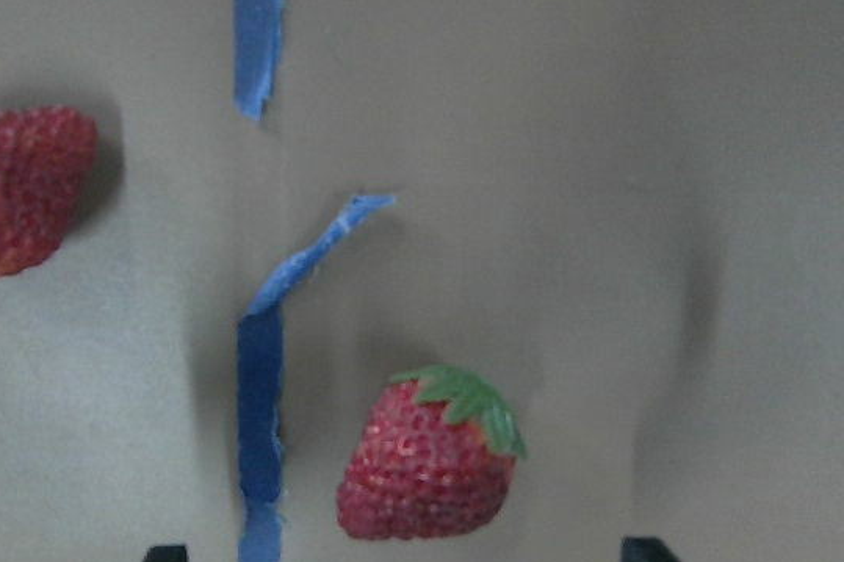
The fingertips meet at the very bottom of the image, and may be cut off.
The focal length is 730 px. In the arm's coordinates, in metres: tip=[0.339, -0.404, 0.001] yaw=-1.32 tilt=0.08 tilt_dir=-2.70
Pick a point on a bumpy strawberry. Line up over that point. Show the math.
Bumpy strawberry: pixel (428, 475)
Spot straight below the gripper: (397, 542)
Offset right in the picture ~ 0.003 m
Offset up in the picture ~ 0.029 m
Picture right, in the arm's axes = (cos(yaw), sin(yaw)) = (cos(-1.32), sin(-1.32)) = (0.248, -0.969)
Picture up, in the arm's axes = (-sin(yaw), cos(yaw)) = (0.969, 0.248)
Move = offset right * picture right + offset up * picture up = 0.003 * (0.248, -0.969) + 0.029 * (0.969, 0.248) = (0.029, 0.004) m
New position = tip + move = (0.339, -0.404) + (0.029, 0.004) = (0.368, -0.400) m
Length of the move = sqrt(0.029**2 + 0.004**2) = 0.029 m
Already lined up (within 0.02 m)? 0.029 >= 0.02, so no
